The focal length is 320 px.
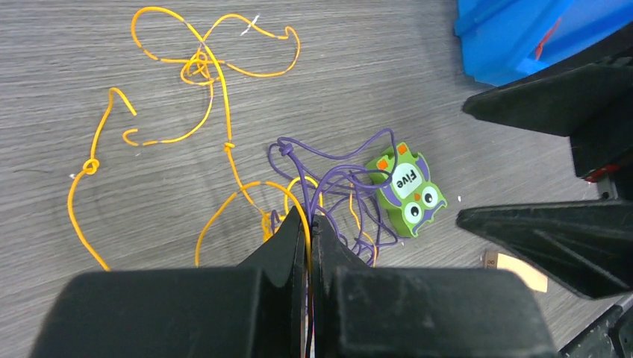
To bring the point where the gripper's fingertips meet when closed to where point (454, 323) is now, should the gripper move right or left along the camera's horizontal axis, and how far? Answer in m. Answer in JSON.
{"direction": "right", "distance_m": 0.017}

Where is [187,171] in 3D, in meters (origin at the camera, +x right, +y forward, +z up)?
(-0.085, 0.213, 0.005)

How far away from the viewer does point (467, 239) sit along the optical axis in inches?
12.06

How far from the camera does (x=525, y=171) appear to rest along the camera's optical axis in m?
0.35

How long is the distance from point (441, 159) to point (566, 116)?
107mm

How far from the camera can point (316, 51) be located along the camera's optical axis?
0.27 meters

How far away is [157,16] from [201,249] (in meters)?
0.16

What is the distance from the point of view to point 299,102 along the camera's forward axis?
0.831ft

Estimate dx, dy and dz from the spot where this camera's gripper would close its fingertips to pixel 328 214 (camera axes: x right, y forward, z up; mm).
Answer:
(12, 99, -8)

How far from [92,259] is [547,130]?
306mm

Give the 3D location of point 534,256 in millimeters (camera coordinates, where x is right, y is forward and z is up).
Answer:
(120, 176, -42)

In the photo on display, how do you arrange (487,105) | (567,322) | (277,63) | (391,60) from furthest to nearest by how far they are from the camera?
(567,322), (391,60), (277,63), (487,105)

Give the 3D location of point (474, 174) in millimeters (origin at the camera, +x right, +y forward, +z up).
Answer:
(158, 321, 5)

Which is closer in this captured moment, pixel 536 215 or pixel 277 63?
pixel 536 215

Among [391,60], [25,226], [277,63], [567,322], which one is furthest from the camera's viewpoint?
[567,322]

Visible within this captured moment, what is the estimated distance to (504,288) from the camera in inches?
1.32

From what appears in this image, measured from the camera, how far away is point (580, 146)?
21.3cm

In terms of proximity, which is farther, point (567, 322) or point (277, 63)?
point (567, 322)

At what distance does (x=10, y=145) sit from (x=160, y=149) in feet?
0.25

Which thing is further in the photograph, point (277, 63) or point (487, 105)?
point (277, 63)

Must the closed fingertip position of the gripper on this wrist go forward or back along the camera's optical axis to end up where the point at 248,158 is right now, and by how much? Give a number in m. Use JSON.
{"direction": "forward", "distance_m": 0.082}

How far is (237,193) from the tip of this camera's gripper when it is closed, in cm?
9.1

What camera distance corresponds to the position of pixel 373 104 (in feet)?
0.93

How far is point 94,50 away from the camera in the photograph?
200 mm

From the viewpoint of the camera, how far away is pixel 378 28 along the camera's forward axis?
11.63 inches

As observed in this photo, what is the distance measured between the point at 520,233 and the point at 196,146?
0.20 metres

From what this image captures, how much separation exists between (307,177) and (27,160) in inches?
6.62
